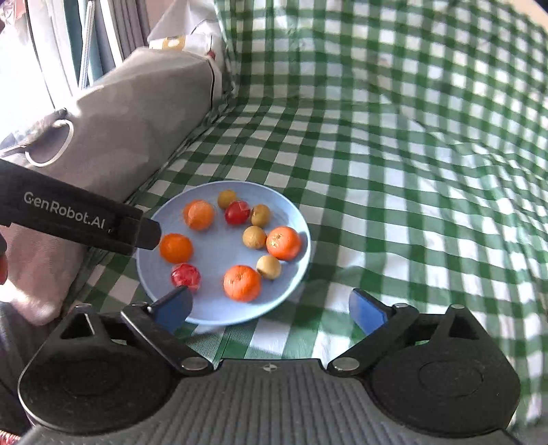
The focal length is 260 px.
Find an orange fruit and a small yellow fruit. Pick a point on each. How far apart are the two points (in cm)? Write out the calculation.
Orange fruit: pixel (242, 280), depth ~ 23.7 cm
Small yellow fruit: pixel (253, 237), depth ~ 28.0 cm
Difference in the image plane ~ 4.1 cm
Depth difference = 28.0 - 23.7 = 4.3 cm
Distance = sqrt(difference in the image plane**2 + depth difference**2) = sqrt(4.1**2 + 4.3**2) = 5.9 cm
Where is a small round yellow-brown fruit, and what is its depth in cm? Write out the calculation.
Location: (269, 266)
Edge pixels: (257, 261), (280, 273)
Span in the image = sqrt((280 - 257)**2 + (273 - 261)**2) = 26 px
Real span ~ 2.6 cm
Depth = focal length * real span / span in the image = 260 * 2.6 / 26 = 26.0 cm
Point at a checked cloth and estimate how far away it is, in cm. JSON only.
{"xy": [400, 121], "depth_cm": 43.5}
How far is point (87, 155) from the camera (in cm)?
24.3
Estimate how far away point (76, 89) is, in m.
0.647
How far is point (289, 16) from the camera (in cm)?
40.9
